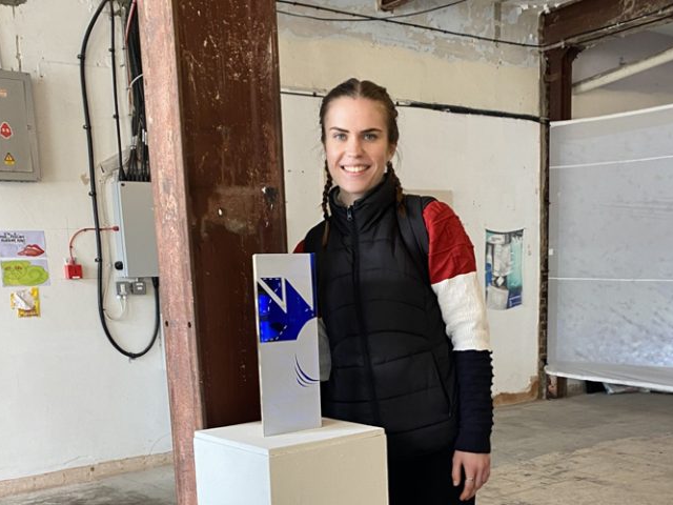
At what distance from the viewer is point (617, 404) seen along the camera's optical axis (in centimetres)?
436

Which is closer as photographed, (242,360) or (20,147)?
(242,360)

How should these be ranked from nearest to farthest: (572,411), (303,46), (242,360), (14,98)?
(242,360) < (14,98) < (303,46) < (572,411)

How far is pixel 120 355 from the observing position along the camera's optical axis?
3.14 meters

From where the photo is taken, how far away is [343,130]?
1145 millimetres

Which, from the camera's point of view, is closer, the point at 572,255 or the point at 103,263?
the point at 103,263

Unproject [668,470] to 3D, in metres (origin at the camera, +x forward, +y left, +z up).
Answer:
(2.88, -1.63, -1.07)

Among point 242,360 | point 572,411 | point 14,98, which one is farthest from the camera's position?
point 572,411

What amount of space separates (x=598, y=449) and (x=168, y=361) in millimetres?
2932

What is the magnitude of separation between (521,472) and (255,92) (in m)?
2.55

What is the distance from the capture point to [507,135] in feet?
14.4

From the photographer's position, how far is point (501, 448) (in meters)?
3.33

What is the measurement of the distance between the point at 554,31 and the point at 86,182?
3475mm

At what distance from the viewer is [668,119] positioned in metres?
3.92

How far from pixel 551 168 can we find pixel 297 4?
2321 mm

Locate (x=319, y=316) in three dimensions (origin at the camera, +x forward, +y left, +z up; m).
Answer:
(1.21, 0.04, -0.13)

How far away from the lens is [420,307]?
3.78ft

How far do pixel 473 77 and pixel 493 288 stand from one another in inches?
60.5

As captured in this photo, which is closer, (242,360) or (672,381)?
(242,360)

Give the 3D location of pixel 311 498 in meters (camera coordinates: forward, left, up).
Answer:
(0.90, 0.04, -0.37)

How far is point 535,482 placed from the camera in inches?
110

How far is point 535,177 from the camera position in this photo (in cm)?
453

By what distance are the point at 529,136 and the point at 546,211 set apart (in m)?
0.60
